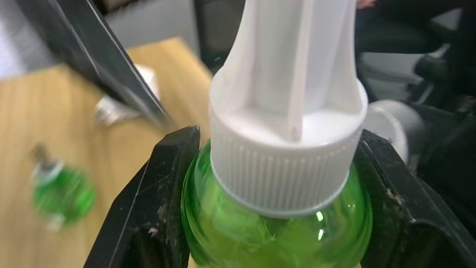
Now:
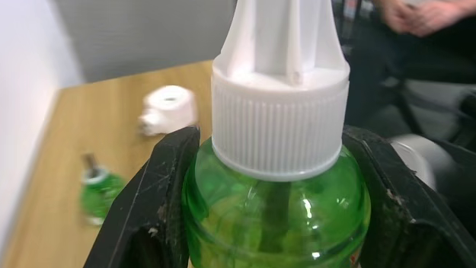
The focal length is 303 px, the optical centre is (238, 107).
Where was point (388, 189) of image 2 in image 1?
on the gripper
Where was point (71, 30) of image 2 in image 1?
[4, 13]
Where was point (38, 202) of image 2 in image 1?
out of view
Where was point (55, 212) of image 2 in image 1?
[4, 219]
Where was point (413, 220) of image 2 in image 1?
on the gripper
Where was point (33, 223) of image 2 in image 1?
out of view
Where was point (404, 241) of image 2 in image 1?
on the gripper
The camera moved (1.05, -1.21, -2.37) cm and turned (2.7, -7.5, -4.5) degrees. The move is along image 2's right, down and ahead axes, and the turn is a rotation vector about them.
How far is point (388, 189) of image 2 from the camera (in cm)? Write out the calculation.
Match in image 1: it moves with the camera, so can't triangulate
Estimated depth ≈ 6.2 cm
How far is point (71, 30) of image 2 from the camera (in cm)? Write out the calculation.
Match in image 1: (4, 13)
Lens distortion: small
Corrected for the turn = (4, 13) rotated by (-2.7, 7.5, 4.5) degrees = (71, 21)
Shift in y = 21 − 30 = -9 px, too small to triangulate
Estimated depth ≈ 63.1 cm
